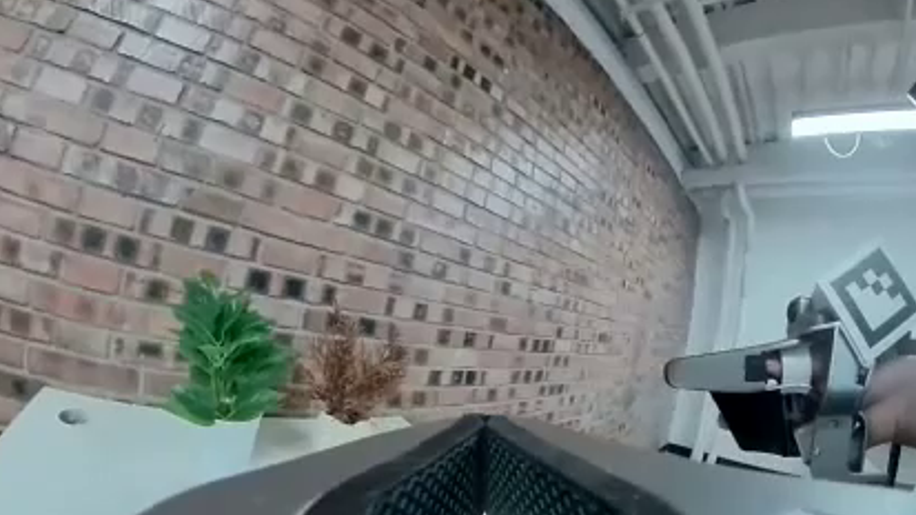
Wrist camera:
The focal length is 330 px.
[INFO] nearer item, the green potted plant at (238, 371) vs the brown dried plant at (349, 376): the green potted plant
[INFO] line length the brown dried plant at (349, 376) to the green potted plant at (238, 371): 17.8 centimeters
